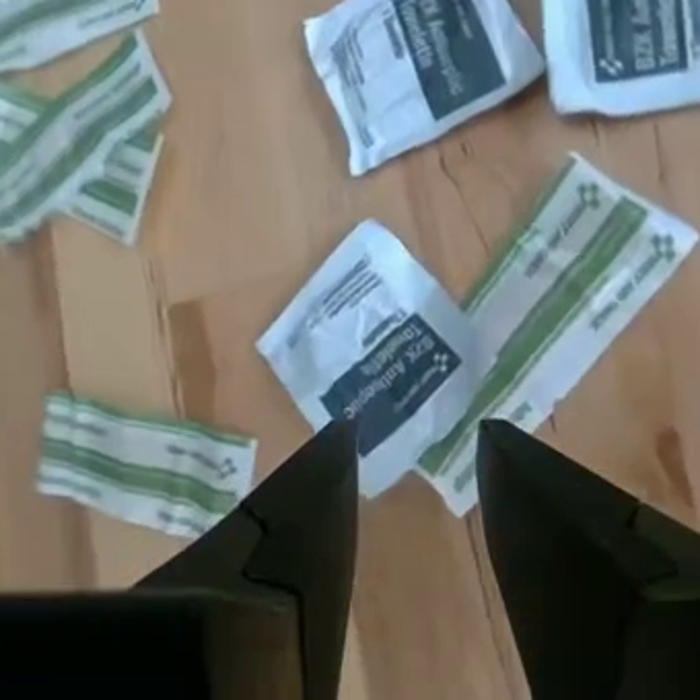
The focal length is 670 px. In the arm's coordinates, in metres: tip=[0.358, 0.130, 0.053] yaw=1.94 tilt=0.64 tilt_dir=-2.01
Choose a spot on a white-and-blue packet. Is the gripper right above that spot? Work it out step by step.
White-and-blue packet: pixel (371, 361)
Spot straight below the gripper: (514, 427)
Error right in the image ≈ -0.034 m
Error up in the image ≈ 0.017 m
Image right, in the arm's axes = (cos(yaw), sin(yaw)) = (cos(1.94), sin(1.94)) = (-0.361, 0.933)
Image up, in the arm's axes = (-sin(yaw), cos(yaw)) = (-0.933, -0.361)
Move = error right × image right + error up × image up = -0.034 × (-0.361, 0.933) + 0.017 × (-0.933, -0.361) = (-0.004, -0.038) m
Target = tip + move = (0.358, 0.130) + (-0.004, -0.038) = (0.354, 0.092) m
Distance to move = √((-0.004)² + (-0.038)²) = 0.038 m
Lined up (within 0.02 m)? 0.038 ≥ 0.02, so no
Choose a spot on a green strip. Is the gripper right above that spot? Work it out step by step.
Green strip: pixel (556, 320)
Spot straight below the gripper: (514, 427)
Error right in the image ≈ 0.012 m
Error up in the image ≈ 0.025 m
Image right, in the arm's axes = (cos(yaw), sin(yaw)) = (cos(1.94), sin(1.94)) = (-0.361, 0.933)
Image up, in the arm's axes = (-sin(yaw), cos(yaw)) = (-0.933, -0.361)
Move = error right × image right + error up × image up = 0.012 × (-0.361, 0.933) + 0.025 × (-0.933, -0.361) = (-0.028, 0.002) m
Target = tip + move = (0.358, 0.130) + (-0.028, 0.002) = (0.330, 0.132) m
Distance to move = √((-0.028)² + 0.002²) = 0.028 m
Lined up (within 0.02 m)? 0.028 ≥ 0.02, so no
